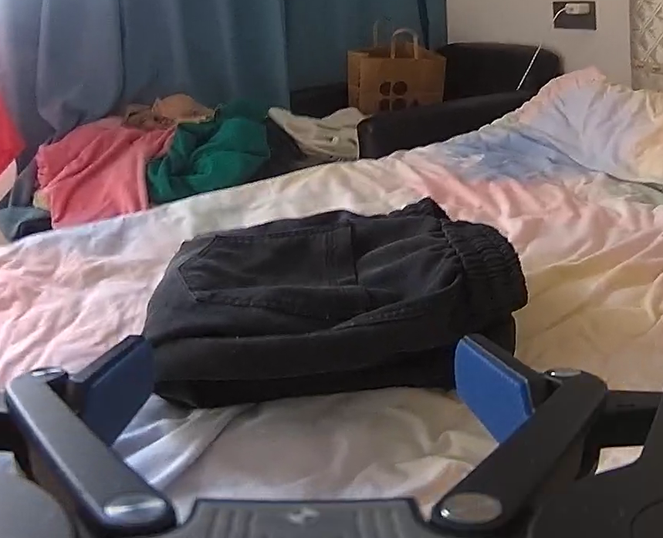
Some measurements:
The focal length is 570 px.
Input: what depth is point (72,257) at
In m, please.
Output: Point (72,257) appears at a camera distance of 0.69 m.
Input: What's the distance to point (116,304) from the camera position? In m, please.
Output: The estimated depth of point (116,304) from the camera is 0.59 m.
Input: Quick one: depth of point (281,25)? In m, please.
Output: The scene depth at point (281,25) is 1.69 m.
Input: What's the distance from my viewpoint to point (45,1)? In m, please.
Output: The image puts point (45,1) at a depth of 1.44 m.
